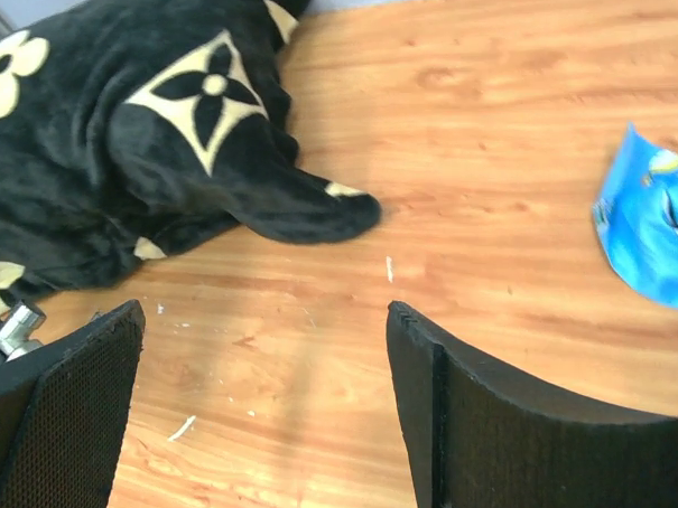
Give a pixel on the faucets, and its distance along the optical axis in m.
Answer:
(18, 327), 0.268 m

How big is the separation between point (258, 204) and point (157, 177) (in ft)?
0.34

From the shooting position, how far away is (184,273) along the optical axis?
52.9 centimetres

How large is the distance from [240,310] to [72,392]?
1.316ft

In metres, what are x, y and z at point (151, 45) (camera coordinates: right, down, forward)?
(-0.177, -0.198, 0.435)

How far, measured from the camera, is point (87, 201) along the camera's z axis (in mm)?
446

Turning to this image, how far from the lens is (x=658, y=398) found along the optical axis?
14.58 inches

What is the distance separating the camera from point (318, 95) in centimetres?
61.3

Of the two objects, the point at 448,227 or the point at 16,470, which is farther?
the point at 448,227

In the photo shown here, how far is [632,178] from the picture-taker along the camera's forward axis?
0.43 metres

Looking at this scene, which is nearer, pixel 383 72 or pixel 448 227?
pixel 448 227

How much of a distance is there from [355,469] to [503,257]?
0.735ft

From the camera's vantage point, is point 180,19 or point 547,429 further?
point 180,19

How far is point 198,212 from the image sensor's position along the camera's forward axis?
0.51 m

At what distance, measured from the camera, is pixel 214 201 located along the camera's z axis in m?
0.49

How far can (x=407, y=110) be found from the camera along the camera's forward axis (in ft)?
1.85

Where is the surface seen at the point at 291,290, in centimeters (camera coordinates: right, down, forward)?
(-4.9, 3.7, 48.6)

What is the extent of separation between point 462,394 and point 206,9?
0.51m
